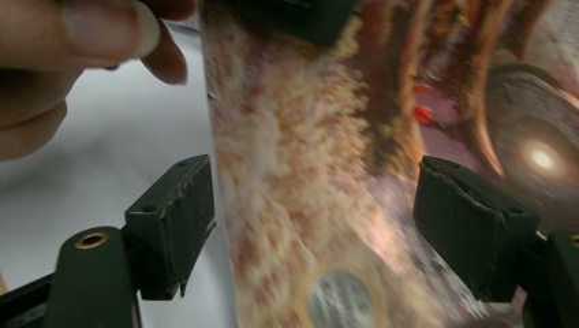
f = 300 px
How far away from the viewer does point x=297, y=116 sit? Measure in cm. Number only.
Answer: 10.2
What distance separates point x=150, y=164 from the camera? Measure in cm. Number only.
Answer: 15.9
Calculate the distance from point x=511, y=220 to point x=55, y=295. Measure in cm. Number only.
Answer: 8.4
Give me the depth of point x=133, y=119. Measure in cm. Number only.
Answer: 17.7
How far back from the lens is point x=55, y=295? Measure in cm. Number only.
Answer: 4.7
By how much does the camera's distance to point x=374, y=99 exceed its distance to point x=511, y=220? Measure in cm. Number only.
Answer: 4.7
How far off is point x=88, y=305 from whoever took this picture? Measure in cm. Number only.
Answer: 4.5
